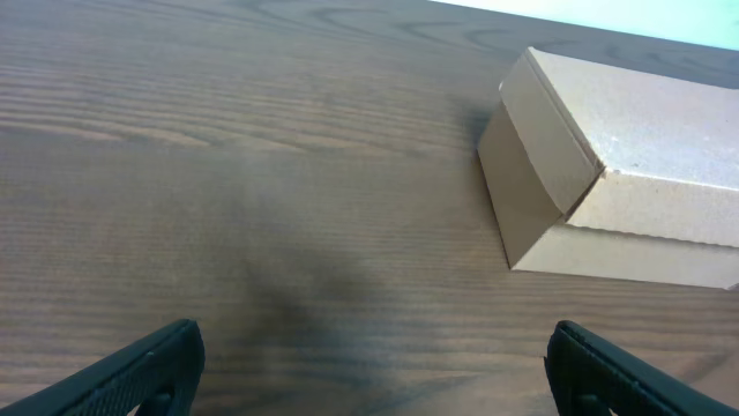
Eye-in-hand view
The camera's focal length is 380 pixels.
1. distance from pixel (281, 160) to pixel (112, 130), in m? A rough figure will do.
0.13
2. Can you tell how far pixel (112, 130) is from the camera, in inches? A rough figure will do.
11
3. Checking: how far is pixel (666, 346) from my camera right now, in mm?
256
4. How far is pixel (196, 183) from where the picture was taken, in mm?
267
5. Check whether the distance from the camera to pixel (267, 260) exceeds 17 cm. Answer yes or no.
yes
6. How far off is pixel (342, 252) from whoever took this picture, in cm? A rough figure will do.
25
